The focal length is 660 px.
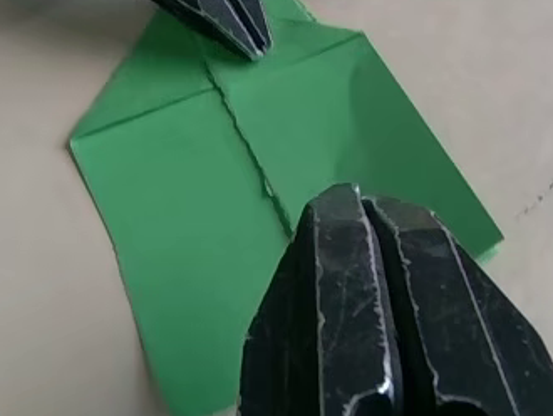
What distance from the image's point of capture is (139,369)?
0.127 meters

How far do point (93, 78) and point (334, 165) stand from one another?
64mm

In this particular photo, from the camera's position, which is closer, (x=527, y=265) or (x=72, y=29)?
(x=527, y=265)

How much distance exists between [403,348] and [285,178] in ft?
0.279

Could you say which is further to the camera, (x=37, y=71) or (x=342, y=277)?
(x=37, y=71)

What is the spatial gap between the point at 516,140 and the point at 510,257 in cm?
3.0

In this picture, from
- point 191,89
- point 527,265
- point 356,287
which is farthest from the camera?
point 191,89

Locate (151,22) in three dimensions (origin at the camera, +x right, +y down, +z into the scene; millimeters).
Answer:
(-34, -50, 175)

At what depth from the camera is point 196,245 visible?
139mm

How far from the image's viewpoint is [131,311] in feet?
0.440

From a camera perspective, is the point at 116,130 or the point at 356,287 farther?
the point at 116,130

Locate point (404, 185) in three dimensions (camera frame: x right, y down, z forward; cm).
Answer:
(2.8, -0.5, 14.4)

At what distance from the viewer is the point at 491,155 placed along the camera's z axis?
0.146m

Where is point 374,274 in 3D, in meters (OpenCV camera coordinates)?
(0.011, 0.007, 0.071)

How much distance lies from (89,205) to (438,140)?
7.9 centimetres

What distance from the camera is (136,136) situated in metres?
0.157

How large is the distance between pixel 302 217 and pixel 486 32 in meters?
0.107

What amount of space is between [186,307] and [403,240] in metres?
0.067

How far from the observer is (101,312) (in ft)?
0.435

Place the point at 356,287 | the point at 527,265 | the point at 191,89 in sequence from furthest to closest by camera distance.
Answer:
the point at 191,89 → the point at 527,265 → the point at 356,287

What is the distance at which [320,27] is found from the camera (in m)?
0.169

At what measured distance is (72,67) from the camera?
0.166 meters

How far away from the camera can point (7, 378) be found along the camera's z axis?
0.129 metres
